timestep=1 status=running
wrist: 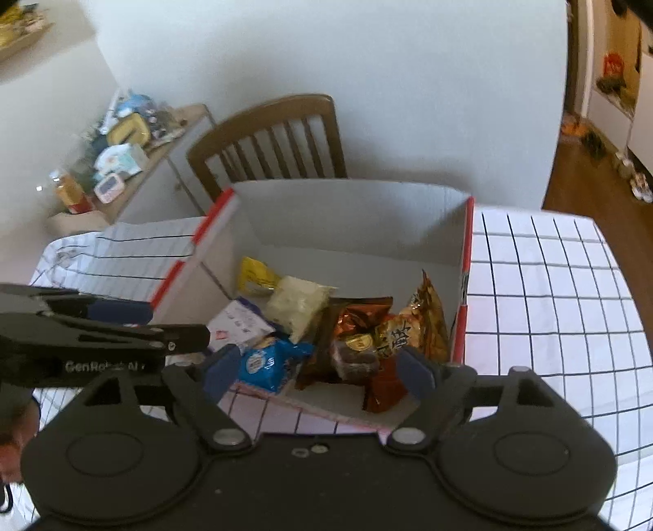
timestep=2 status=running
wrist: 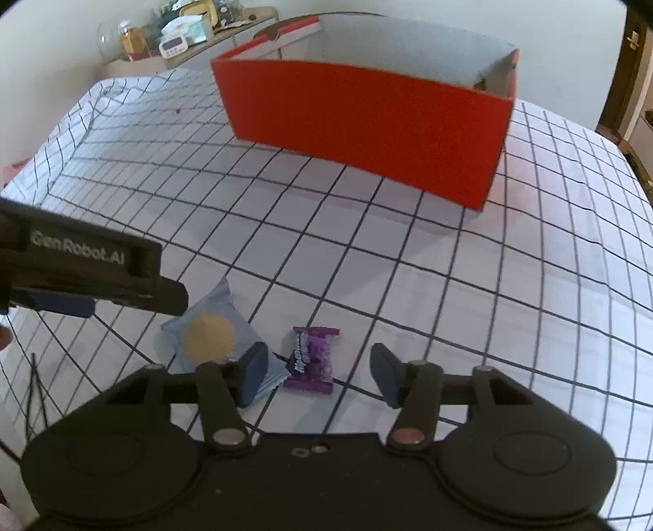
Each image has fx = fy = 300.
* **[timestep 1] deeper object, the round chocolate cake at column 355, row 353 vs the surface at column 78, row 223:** surface at column 78, row 223
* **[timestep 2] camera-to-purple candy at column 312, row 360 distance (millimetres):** 172
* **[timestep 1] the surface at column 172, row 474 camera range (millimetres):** 42
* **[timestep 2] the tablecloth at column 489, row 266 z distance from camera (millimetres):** 198
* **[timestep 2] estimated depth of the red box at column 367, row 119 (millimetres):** 208
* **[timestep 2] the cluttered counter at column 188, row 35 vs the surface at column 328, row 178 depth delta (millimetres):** 344
